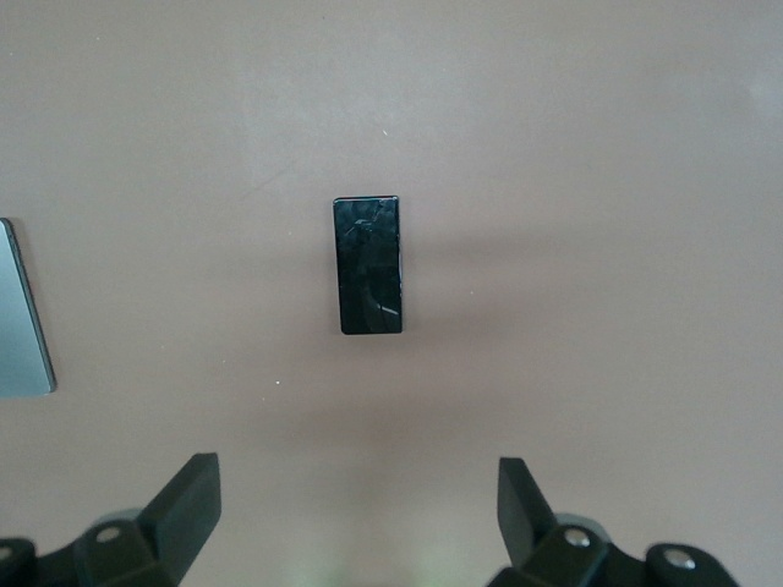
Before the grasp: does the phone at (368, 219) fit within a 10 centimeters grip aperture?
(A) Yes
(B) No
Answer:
A
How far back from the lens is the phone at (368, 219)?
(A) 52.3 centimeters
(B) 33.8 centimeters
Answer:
A
